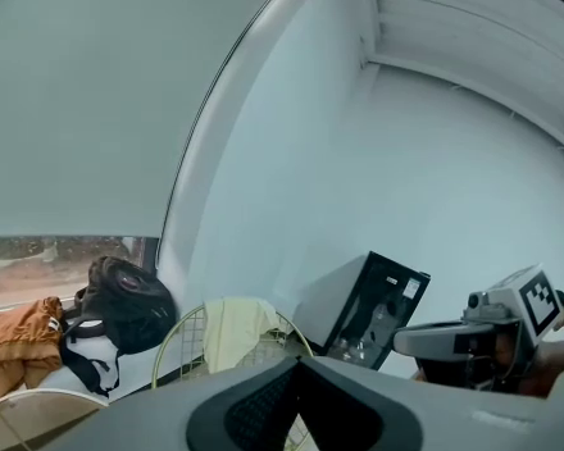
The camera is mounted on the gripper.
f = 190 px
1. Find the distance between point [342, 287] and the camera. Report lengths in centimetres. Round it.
That's 150 cm.
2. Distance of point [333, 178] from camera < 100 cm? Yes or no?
no
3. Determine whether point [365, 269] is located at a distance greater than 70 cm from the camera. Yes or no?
yes
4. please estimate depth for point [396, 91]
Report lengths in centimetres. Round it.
It's about 150 cm away.
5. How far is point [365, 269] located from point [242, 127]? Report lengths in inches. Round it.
Close to 38 in.
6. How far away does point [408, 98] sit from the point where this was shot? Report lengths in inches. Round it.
Close to 57 in.
